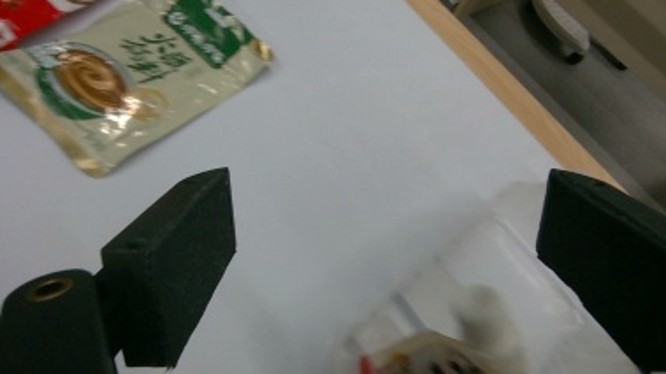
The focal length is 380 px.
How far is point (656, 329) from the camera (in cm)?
6.3
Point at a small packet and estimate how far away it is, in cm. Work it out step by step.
Pixel: (116, 83)
Edge pixels: (38, 121), (222, 5)
Size in the image = sqrt((222 - 38)^2 + (121 - 5)^2) = 218 px
Physical size: about 17.3 cm
Distance from the camera = focal length * physical size / size in the image = 380 * 17.3 / 218 = 30.2 cm
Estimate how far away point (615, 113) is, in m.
1.637
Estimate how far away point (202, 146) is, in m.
0.296
